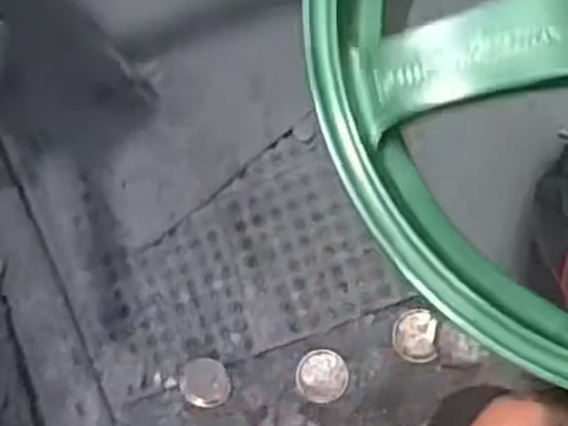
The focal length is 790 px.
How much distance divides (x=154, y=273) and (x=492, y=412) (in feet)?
3.755

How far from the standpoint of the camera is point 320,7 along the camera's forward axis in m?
0.477

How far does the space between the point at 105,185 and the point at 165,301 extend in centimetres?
26.4

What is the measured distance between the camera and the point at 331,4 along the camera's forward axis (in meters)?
0.478

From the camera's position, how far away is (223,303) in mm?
1575

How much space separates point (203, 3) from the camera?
1897 millimetres

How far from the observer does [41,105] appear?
5.482 feet

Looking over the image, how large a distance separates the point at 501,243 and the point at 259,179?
498 millimetres

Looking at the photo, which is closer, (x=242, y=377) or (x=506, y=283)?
(x=506, y=283)

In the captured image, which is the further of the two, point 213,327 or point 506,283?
point 213,327

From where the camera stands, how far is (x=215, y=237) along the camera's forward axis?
5.268 feet

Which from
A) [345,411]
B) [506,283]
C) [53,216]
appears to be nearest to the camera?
[506,283]

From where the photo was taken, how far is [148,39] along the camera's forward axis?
188.4 cm

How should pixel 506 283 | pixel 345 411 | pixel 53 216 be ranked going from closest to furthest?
pixel 506 283 → pixel 345 411 → pixel 53 216

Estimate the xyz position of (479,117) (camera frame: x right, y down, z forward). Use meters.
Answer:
(0.361, -0.177, 1.449)

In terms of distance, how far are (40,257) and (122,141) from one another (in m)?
0.291

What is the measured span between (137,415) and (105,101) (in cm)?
62.7

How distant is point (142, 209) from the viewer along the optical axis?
5.351 ft

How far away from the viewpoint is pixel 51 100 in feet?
5.468

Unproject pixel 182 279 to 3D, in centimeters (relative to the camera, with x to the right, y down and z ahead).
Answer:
(-19.9, 13.4, 160.3)

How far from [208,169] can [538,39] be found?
121.1 cm

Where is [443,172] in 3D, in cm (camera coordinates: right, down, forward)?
(30.4, -7.7, 149.2)

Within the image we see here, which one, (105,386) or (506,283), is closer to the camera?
(506,283)
